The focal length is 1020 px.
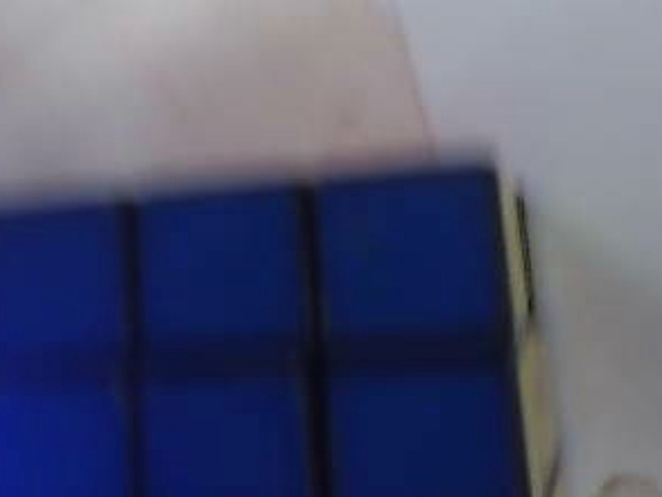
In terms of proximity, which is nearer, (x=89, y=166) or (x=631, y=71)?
(x=631, y=71)

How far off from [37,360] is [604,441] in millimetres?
83

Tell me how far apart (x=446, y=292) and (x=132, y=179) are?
0.086 metres

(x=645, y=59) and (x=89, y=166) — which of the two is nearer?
(x=645, y=59)

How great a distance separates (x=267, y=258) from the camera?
0.105 meters

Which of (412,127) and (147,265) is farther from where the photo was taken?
(412,127)

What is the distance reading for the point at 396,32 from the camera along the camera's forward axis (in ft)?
0.531

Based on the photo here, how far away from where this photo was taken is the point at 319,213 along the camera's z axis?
10.4cm

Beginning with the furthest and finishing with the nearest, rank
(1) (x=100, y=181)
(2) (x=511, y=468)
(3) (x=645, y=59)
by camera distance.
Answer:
(1) (x=100, y=181) → (3) (x=645, y=59) → (2) (x=511, y=468)

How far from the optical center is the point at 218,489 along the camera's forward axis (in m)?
0.105

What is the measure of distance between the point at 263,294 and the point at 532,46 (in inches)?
2.88

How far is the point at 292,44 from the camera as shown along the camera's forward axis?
16.6cm

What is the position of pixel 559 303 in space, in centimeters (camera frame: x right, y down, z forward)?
(3.4, 0.8, 15.4)

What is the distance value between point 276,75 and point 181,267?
0.067 m

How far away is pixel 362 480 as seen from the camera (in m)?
0.101

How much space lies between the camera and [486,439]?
0.099 m

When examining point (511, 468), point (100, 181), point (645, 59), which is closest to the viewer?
point (511, 468)

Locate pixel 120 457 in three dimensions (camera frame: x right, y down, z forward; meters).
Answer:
(-0.022, 0.021, 0.108)

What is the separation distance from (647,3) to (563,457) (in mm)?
68

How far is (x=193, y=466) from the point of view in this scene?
10.6 cm

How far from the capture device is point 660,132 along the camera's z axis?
15.1 centimetres

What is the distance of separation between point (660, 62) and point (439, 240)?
2.71 inches

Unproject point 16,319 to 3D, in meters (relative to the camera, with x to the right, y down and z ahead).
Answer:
(-0.034, 0.008, 0.111)
